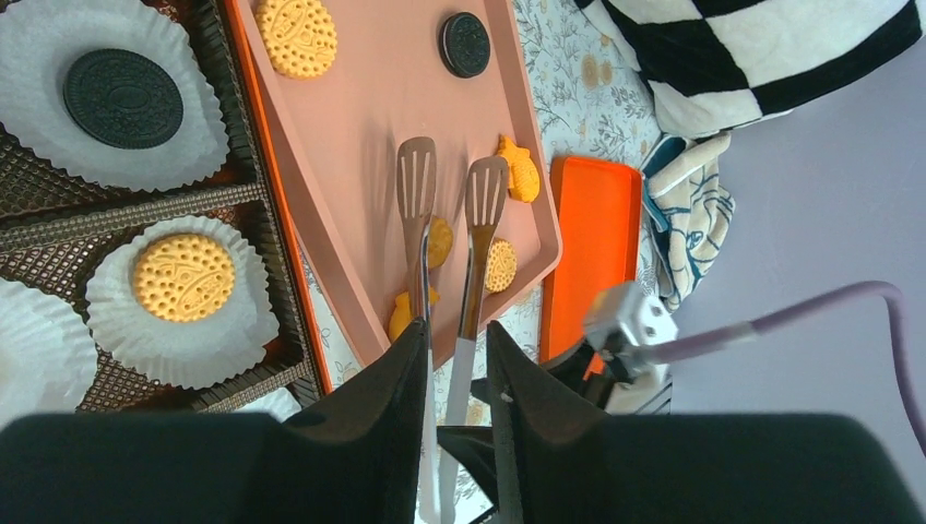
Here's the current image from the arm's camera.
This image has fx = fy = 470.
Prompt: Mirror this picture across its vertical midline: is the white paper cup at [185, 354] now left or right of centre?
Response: right

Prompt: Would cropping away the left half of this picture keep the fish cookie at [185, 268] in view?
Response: no

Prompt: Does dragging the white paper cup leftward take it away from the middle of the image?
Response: yes

